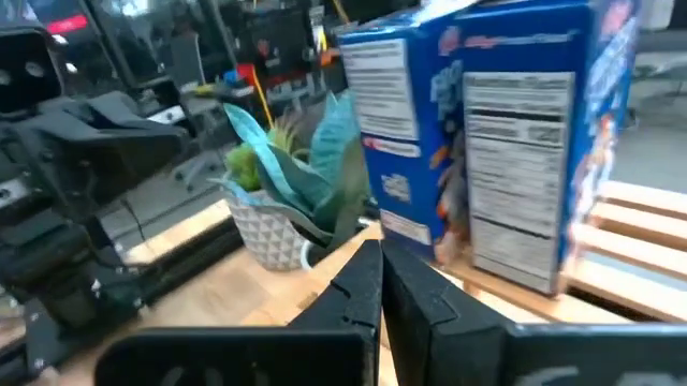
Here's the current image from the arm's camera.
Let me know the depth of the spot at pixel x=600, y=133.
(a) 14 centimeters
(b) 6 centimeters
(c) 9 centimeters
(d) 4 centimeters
(a) 14 centimeters
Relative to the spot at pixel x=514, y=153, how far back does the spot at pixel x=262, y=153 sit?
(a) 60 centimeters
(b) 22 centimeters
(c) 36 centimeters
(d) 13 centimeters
(b) 22 centimeters
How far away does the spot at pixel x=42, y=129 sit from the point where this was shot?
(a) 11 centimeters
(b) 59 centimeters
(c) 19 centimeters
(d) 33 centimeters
(c) 19 centimeters
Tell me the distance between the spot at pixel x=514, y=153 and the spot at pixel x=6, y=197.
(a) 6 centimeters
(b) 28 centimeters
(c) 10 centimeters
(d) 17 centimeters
(b) 28 centimeters
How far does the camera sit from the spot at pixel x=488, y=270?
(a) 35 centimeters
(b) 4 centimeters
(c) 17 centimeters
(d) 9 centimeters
(c) 17 centimeters
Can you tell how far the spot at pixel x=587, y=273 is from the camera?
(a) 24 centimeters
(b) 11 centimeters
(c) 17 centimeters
(c) 17 centimeters
